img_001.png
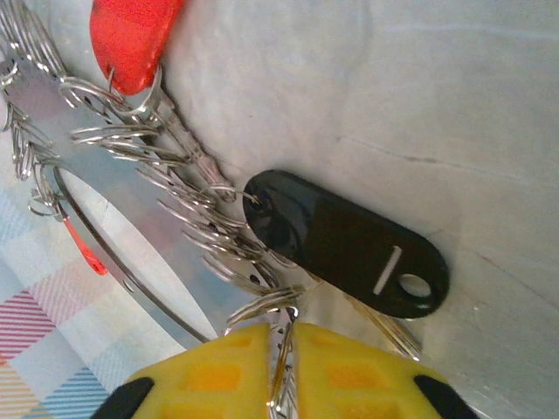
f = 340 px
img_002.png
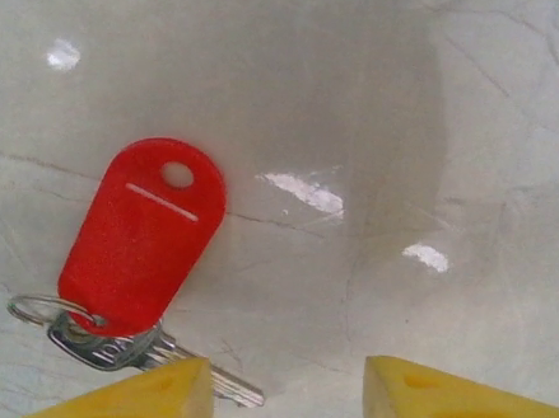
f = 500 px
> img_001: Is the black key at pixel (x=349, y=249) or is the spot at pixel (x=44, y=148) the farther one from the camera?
The spot at pixel (x=44, y=148)
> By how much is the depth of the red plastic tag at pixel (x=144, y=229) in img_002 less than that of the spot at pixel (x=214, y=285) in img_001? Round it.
3 centimeters
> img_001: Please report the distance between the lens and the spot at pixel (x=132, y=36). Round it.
8 centimeters
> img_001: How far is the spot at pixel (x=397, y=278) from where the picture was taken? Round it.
7 centimeters
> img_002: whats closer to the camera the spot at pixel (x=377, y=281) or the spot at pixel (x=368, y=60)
The spot at pixel (x=368, y=60)
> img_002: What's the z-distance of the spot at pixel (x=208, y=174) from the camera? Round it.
9 centimeters
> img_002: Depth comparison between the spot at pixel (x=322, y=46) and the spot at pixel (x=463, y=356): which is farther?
The spot at pixel (x=463, y=356)
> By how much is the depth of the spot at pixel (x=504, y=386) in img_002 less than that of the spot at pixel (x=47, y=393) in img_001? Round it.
46 centimeters
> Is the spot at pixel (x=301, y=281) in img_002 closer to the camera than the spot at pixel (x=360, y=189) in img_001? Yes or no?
No
